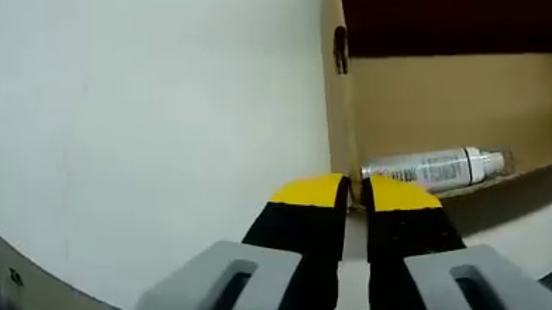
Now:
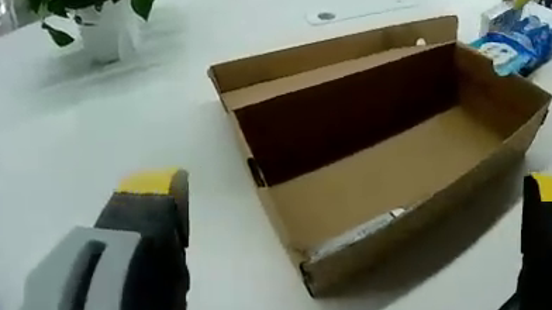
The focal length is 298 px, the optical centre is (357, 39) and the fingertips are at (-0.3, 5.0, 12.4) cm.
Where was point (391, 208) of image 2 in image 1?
[466, 145]
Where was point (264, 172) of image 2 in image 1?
[349, 48]
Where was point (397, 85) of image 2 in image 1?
[517, 1]
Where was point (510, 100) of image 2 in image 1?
out of view
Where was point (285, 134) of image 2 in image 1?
[381, 2]
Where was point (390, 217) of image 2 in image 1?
[463, 159]
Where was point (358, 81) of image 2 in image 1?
out of view
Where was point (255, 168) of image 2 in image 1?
[342, 41]
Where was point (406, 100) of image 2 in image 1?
[522, 23]
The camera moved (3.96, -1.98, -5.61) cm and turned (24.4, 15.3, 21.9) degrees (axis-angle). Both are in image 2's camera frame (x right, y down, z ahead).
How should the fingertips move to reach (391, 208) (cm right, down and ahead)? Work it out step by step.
In image 1: (466, 145)
Lens distortion: too large to triangulate
Depth ≈ 25.0 cm
Right of the camera ≈ 3.3 cm
Down from the camera ≈ 16.1 cm
Offset = (right, down, depth) − fingertips = (3.3, 16.1, 25.0) − (-0.3, 5.0, 12.4) = (3.6, 11.1, 12.6) cm
If I closed now, would that point be between the fingertips? no
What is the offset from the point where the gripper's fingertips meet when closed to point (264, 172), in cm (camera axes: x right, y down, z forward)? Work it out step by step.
In image 1: (349, 48)
Lens distortion: too large to triangulate
Depth ≈ 26.9 cm
Right of the camera ≈ -9.5 cm
Down from the camera ≈ 13.5 cm
Offset = (right, down, depth) − fingertips = (-9.5, 13.5, 26.9) − (-0.3, 5.0, 12.4) = (-9.2, 8.5, 14.5) cm
If I closed now, would that point be between the fingertips? no
